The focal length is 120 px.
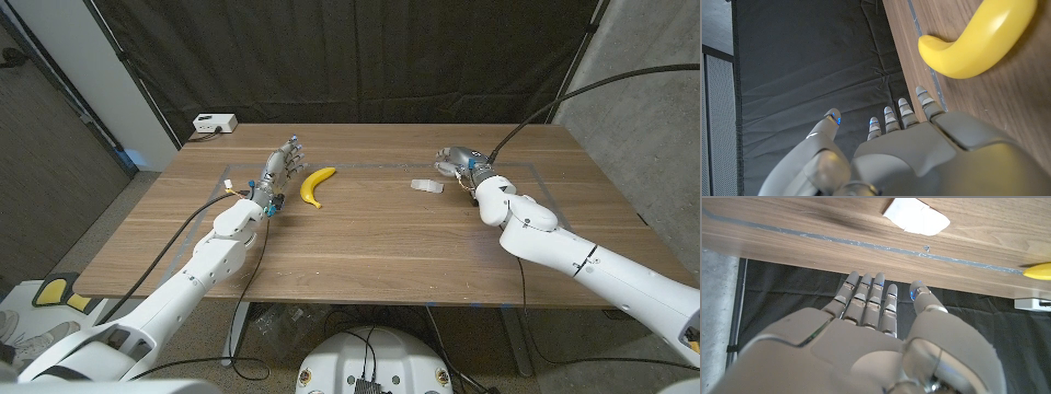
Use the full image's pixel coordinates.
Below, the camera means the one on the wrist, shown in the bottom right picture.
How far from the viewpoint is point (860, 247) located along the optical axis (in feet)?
0.92

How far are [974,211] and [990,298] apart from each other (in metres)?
0.69

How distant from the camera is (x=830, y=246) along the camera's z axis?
0.948ft

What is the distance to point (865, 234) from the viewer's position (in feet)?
0.76

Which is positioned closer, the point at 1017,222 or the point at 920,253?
the point at 1017,222

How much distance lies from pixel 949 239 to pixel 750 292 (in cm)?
70.7

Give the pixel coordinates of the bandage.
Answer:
(916,218)

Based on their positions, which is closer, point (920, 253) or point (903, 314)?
point (920, 253)

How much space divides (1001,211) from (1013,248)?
0.12 metres

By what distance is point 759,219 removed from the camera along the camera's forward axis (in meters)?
0.22

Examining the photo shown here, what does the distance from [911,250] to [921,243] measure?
3.3 centimetres

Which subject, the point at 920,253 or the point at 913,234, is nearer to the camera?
the point at 913,234

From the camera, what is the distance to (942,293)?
2.009 feet

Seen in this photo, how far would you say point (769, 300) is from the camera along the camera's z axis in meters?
0.50

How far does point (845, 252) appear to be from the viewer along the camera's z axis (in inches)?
12.41

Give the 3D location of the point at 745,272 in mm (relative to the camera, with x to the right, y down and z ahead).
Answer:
(-535, -104, 486)

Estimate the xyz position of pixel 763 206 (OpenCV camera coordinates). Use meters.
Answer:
(-0.180, -0.136, 0.189)

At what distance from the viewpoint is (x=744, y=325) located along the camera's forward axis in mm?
481
